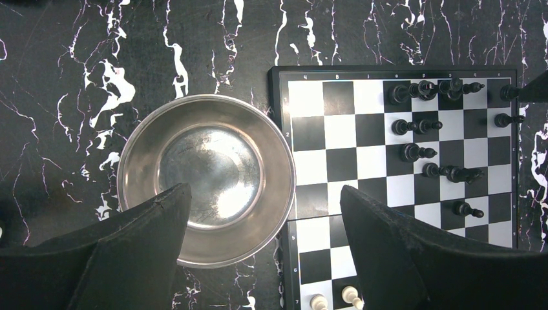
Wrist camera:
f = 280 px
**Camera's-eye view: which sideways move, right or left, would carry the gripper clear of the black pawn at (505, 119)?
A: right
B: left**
B

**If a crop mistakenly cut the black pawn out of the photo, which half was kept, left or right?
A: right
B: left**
B

